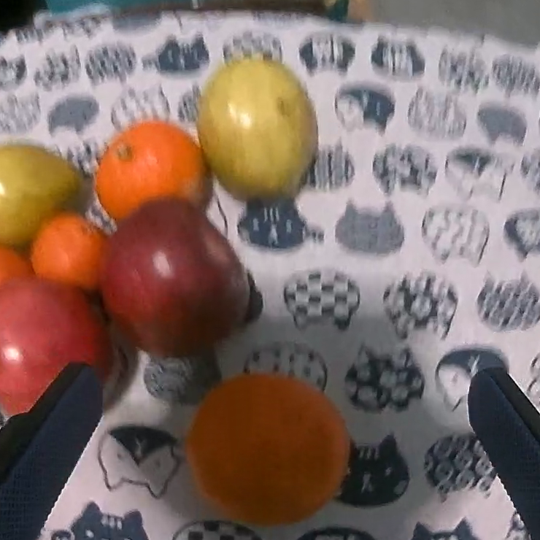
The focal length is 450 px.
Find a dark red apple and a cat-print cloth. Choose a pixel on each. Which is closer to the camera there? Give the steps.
Dark red apple: at (175, 287), depth ≈ 17.6 cm
Cat-print cloth: at (483, 211), depth ≈ 26.0 cm
Comparison: 17.6 < 26.0
Answer: dark red apple
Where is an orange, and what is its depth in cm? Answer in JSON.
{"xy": [268, 446], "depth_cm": 15.5}
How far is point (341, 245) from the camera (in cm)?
25.4
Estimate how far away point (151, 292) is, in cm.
17.5
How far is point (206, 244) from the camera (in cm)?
18.8
